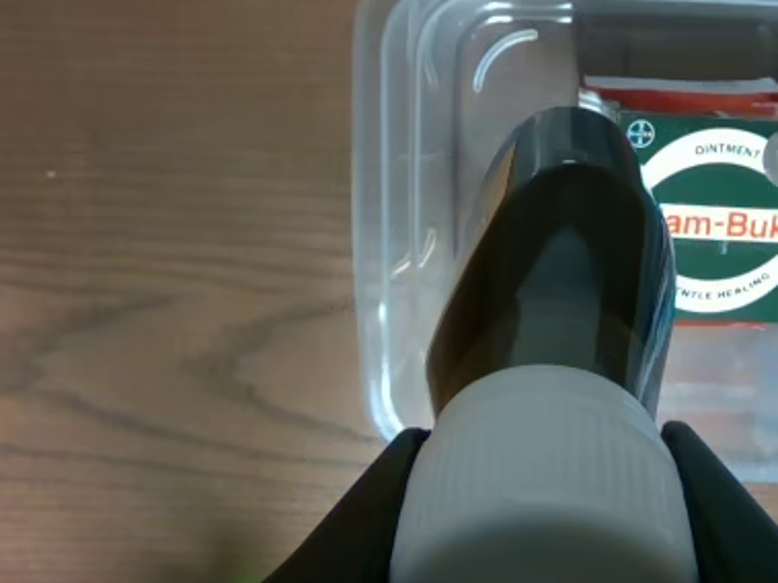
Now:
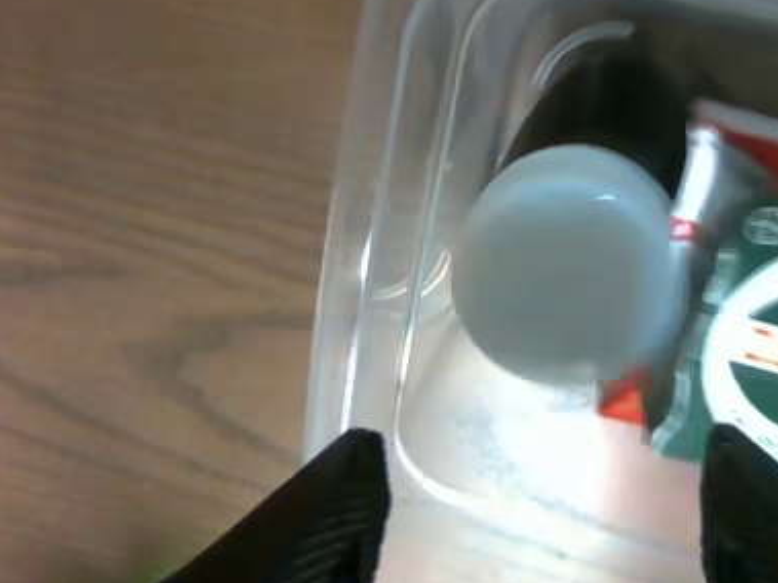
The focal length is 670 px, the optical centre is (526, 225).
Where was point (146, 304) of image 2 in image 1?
[198, 322]
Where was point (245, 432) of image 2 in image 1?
[293, 415]
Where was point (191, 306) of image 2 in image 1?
[235, 316]
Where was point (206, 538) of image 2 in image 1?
[274, 519]
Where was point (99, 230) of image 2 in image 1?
[152, 267]
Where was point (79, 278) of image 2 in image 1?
[140, 310]
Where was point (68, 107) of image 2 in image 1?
[117, 172]
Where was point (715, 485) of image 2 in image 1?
on the gripper
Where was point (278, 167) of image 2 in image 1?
[288, 187]
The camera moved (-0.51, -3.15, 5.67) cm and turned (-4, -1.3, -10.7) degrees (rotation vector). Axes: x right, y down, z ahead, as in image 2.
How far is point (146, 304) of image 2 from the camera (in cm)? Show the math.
Same point in image 1: (198, 322)
Lens distortion: small
Corrected for the turn = (198, 322) rotated by (4, 1.3, 10.7) degrees = (210, 214)
Parallax in y = 214 - 304 = -90 px
Pixels from centre = 214 - 225 = -11 px
Depth = (focal length × move down - pixels from centre × move ahead) / parallax = (670 × (-3.15) - (-11) × 5.67) / (-90) = (-2110.5 - (-62.37)) / (-90) = -2048.13 / (-90) = 22.8 cm
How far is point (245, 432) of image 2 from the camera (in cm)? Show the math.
Same point in image 1: (293, 415)
Lens distortion: small
Corrected for the turn = (293, 415) rotated by (4, 1.3, 10.7) degrees = (287, 321)
Parallax in y = 321 - 432 = -111 px
Pixels from centre = 321 - 225 = 96 px
Depth = (focal length × move down - pixels from centre × move ahead) / parallax = (670 × (-3.15) - 96 × 5.67) / (-111) = (-2110.5 - 544.32) / (-111) = -2654.82 / (-111) = 23.9 cm
